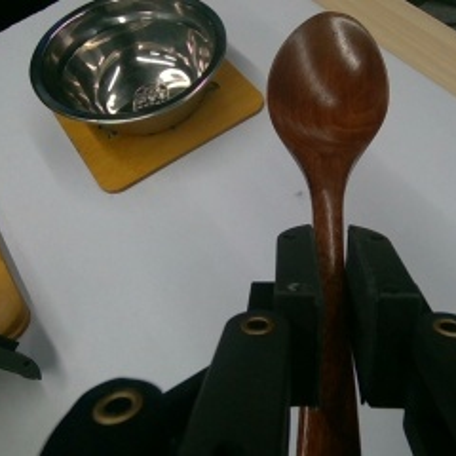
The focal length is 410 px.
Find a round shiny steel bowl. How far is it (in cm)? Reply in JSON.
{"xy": [128, 57], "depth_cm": 33.4}
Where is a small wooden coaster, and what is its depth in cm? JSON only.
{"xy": [122, 156], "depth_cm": 30.3}
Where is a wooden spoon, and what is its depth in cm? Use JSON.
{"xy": [325, 86], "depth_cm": 11.1}
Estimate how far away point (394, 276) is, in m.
0.079
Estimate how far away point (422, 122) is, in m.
0.313
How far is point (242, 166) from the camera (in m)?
0.301
